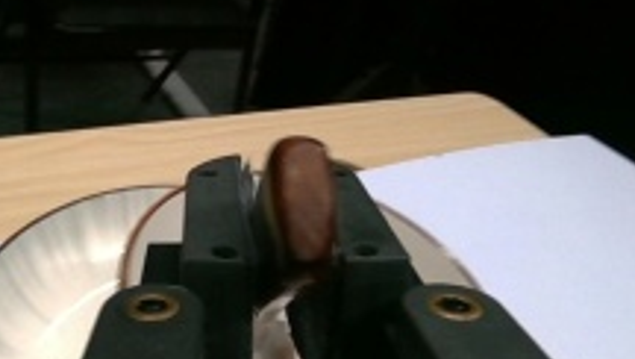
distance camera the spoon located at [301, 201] 87 millimetres
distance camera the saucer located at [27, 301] 212 millimetres
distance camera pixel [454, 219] 385 millimetres
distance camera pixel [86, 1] 1022 millimetres
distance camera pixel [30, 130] 1063 millimetres
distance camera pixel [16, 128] 1378 millimetres
